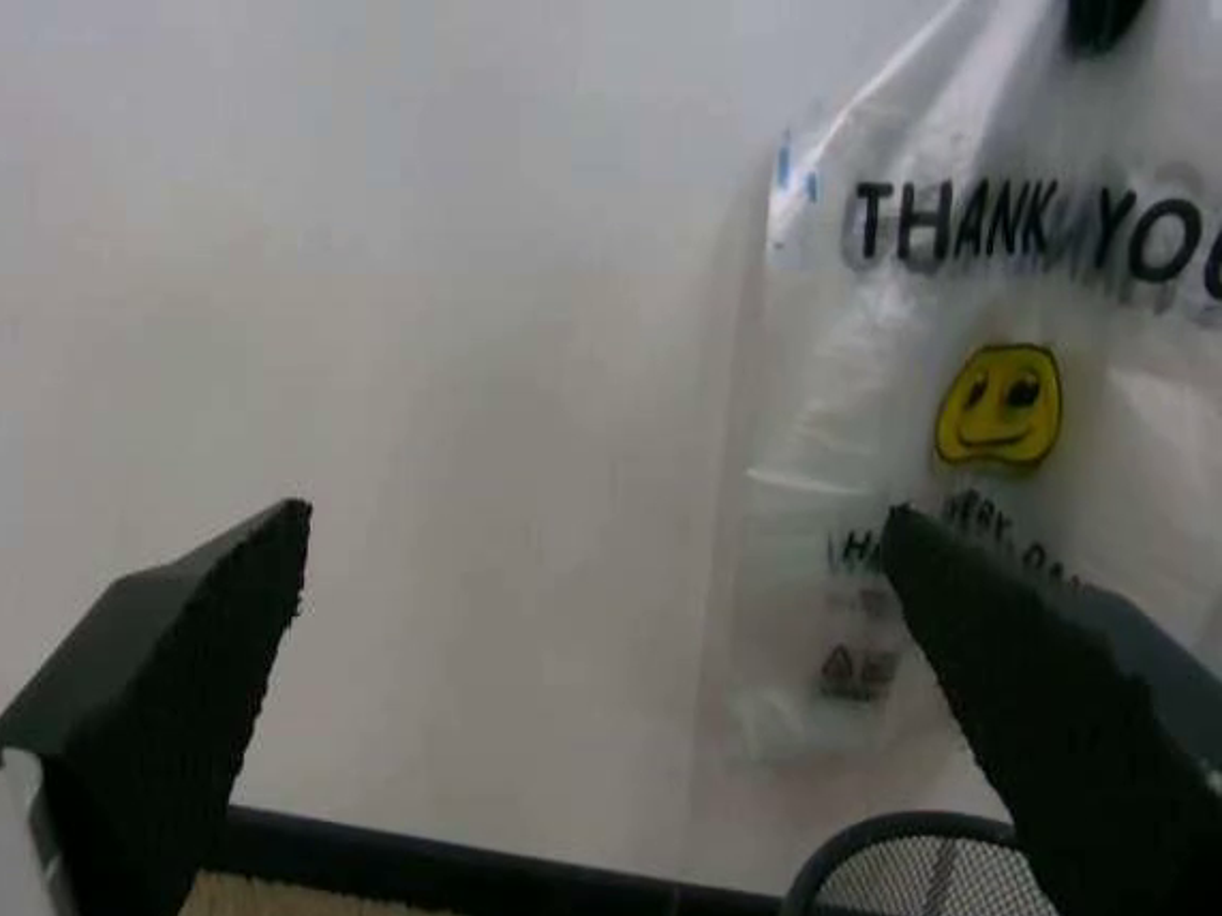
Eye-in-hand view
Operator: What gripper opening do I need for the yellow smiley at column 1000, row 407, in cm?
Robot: 7 cm
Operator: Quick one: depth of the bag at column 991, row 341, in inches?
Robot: 16 in
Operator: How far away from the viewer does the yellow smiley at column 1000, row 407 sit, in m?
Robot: 0.41 m
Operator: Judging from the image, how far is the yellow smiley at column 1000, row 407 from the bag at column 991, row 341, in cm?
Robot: 3 cm
